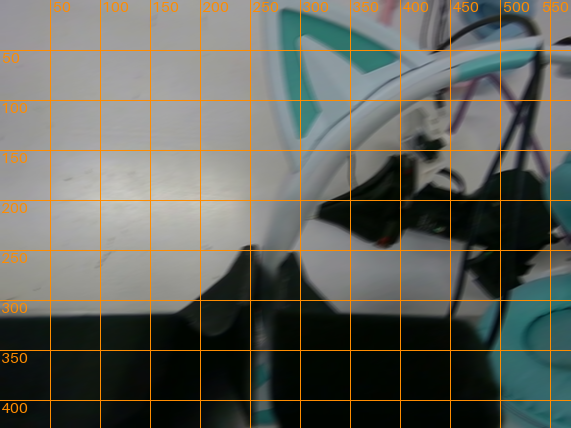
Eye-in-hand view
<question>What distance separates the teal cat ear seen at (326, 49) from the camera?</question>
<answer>10.3 cm</answer>
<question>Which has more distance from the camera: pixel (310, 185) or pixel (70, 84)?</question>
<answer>pixel (70, 84)</answer>
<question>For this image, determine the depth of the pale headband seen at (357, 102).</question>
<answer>10.7 cm</answer>
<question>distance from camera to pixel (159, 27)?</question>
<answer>44.9 cm</answer>
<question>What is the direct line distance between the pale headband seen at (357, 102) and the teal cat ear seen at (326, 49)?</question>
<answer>1.8 cm</answer>
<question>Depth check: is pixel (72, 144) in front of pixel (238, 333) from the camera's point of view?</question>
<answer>nope</answer>
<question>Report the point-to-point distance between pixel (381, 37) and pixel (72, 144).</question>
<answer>44.2 cm</answer>
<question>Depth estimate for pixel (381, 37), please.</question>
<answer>10.1 cm</answer>
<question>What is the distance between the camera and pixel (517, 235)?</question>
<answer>32.4 cm</answer>
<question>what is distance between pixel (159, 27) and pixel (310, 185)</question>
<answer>44.3 cm</answer>
